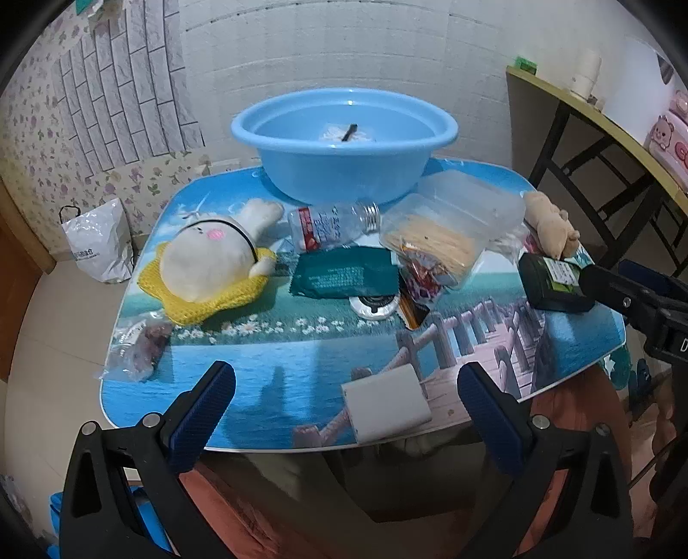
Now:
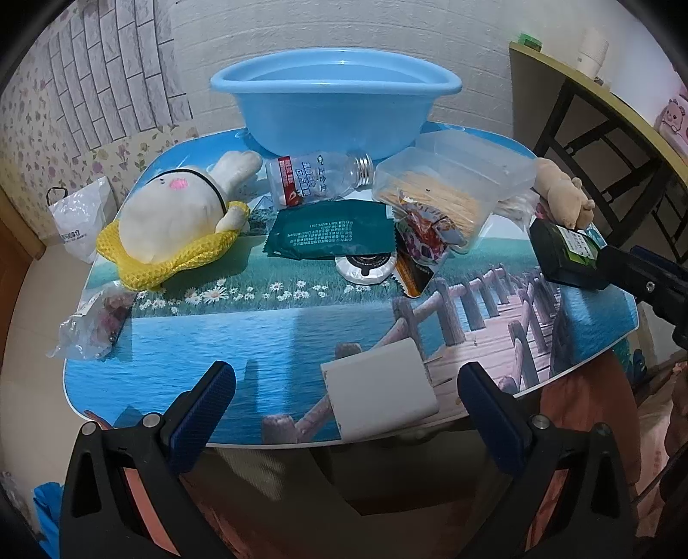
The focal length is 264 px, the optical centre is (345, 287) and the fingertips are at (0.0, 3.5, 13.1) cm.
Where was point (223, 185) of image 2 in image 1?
[251, 232]
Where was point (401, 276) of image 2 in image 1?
[404, 312]
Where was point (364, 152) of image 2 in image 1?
[372, 201]
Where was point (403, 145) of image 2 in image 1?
[406, 188]
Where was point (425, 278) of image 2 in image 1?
[423, 314]
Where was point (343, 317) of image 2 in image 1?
[356, 347]
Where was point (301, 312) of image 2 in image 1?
[322, 343]
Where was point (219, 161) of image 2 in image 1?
[245, 208]
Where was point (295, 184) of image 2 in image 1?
[313, 232]
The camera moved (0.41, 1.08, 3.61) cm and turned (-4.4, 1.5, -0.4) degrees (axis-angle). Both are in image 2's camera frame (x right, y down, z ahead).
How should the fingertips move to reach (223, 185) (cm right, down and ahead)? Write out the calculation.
Same point in image 1: (251, 232)
Lens distortion: too large to triangulate
Estimated depth ≈ 16.4 cm
Right of the camera ≈ -8.7 cm
Down from the camera ≈ -7.3 cm
Offset = (right, down, depth) − fingertips = (-8.7, -7.3, 16.4) − (0.0, 3.5, 13.1) = (-8.7, -10.8, 3.3) cm
Between the fingers? no
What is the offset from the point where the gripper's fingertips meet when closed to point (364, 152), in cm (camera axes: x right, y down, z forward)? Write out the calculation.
Same point in image 1: (372, 201)
Lens distortion: too large to triangulate
Estimated depth ≈ 19.1 cm
Right of the camera ≈ 1.5 cm
Down from the camera ≈ -10.7 cm
Offset = (right, down, depth) − fingertips = (1.5, -10.7, 19.1) − (0.0, 3.5, 13.1) = (1.5, -14.2, 6.0) cm
Between the fingers? no
